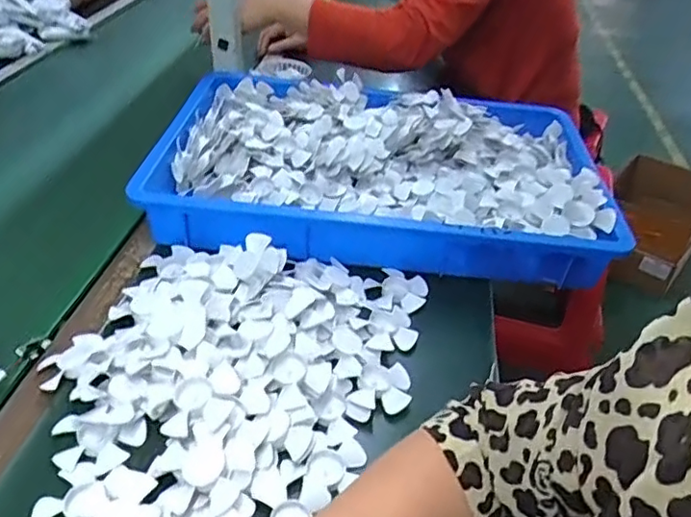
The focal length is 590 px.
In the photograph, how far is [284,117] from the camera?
0.835 meters

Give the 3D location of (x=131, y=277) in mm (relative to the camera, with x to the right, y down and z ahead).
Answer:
(-236, 21, 653)

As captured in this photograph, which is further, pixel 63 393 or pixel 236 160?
pixel 236 160

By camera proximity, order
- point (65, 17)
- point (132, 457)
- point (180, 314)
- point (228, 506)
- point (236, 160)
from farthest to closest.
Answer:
point (65, 17), point (236, 160), point (180, 314), point (132, 457), point (228, 506)

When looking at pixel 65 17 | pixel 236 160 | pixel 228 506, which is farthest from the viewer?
pixel 65 17

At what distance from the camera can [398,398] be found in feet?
1.789

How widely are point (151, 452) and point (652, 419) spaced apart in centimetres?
38.5

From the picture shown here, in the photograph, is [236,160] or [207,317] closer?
[207,317]

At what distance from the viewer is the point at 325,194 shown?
76.6 centimetres

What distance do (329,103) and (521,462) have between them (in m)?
0.623

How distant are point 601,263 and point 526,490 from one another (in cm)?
36.5

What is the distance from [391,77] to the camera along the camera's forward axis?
3.351 ft

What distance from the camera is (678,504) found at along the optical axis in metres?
0.247

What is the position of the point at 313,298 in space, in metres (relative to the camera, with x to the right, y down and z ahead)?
(-0.032, 0.040, 0.594)

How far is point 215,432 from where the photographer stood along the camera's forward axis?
0.467 meters

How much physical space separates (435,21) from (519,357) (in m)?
0.799

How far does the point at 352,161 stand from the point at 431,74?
0.663 m

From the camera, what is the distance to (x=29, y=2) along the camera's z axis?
1.197 m

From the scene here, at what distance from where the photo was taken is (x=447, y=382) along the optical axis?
1.991 ft

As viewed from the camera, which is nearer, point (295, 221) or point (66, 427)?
point (66, 427)

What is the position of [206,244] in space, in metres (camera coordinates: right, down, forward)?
(-0.163, -0.016, 0.692)

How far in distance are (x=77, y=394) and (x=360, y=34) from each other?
739 mm

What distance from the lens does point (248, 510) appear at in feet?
1.436
